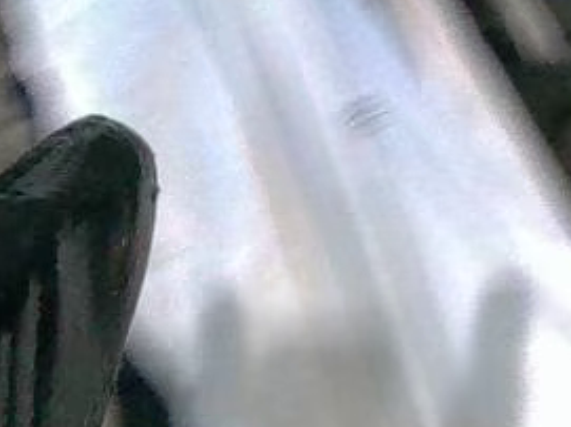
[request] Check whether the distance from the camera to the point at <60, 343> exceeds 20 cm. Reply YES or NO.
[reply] NO.
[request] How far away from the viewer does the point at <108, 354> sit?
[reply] 9.4 cm.
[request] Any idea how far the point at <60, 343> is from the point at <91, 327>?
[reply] Looks like 0.8 cm.
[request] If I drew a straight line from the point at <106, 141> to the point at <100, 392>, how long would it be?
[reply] Roughly 2.7 cm.
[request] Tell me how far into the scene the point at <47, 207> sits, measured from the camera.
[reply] I'd estimate 8.1 cm.
